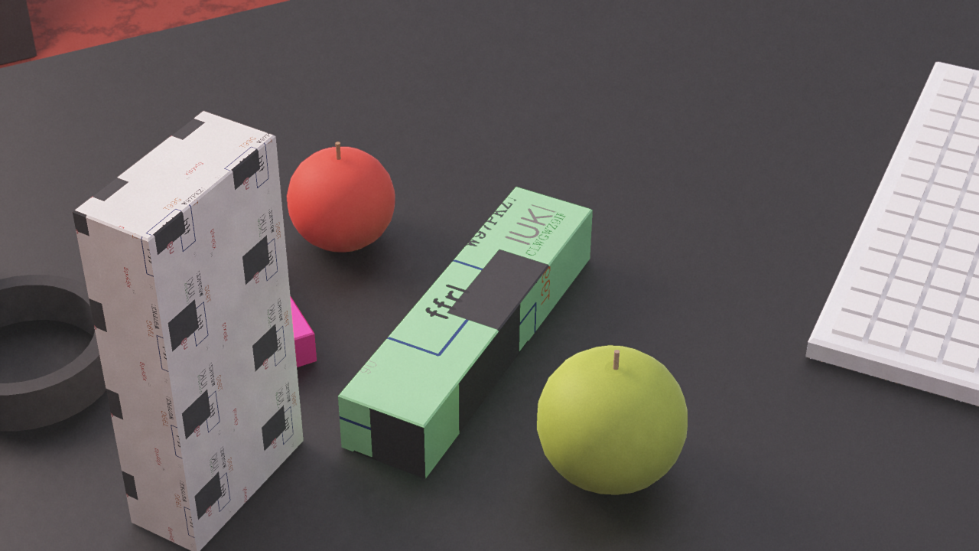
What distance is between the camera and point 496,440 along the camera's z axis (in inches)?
31.66

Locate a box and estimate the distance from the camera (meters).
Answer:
(194, 324), 0.682 meters

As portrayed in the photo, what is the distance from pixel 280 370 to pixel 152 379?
0.283 ft

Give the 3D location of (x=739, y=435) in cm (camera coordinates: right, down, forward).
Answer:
(12.3, 7.9, 80.8)

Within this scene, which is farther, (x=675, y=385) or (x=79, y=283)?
(x=79, y=283)

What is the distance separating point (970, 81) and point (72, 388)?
1.912 feet

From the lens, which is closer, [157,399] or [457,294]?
[157,399]

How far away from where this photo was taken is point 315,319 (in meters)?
0.88

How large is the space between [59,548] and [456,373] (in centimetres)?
20.0

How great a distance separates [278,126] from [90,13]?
151.0 cm

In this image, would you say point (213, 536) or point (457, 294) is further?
point (457, 294)

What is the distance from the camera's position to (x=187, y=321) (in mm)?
676

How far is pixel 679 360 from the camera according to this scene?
0.85 m

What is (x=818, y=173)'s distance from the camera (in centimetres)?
98.2

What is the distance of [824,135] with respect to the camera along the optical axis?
3.328 ft

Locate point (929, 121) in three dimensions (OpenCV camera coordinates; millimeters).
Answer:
(267, -93, 996)

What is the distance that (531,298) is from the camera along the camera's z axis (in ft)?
2.78

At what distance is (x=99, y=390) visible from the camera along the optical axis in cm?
82.4
